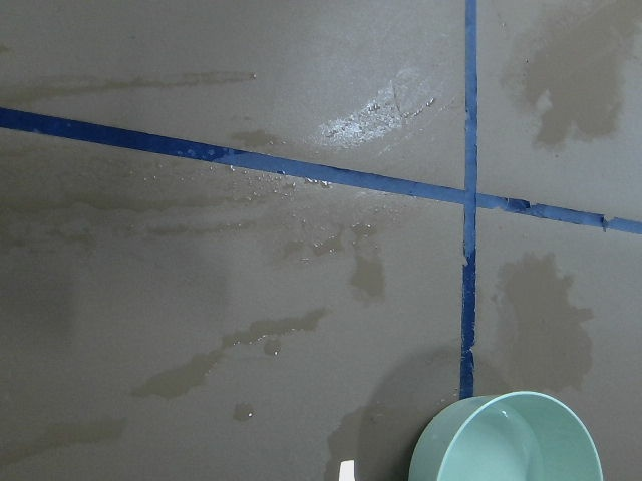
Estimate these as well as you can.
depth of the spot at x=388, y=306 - 29.0 cm
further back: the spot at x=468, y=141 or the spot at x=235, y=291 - the spot at x=468, y=141
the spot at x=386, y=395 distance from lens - 28.2 cm
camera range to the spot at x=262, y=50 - 28.0 cm
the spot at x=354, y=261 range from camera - 28.5 cm
